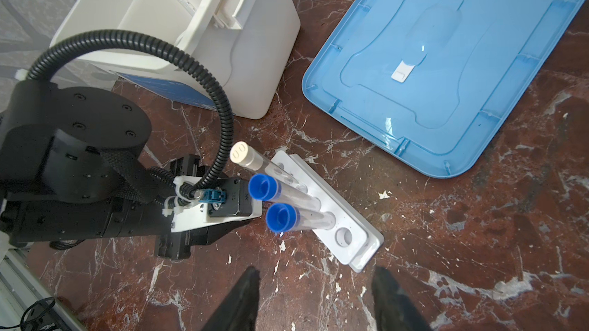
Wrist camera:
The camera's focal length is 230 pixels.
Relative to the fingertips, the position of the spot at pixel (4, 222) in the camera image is higher.
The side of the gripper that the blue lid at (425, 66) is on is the right.
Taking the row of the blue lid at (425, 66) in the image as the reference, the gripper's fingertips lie below it.
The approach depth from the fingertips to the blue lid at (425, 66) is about 24.7 cm.
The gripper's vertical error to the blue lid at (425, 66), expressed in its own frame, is 3.7 cm up.
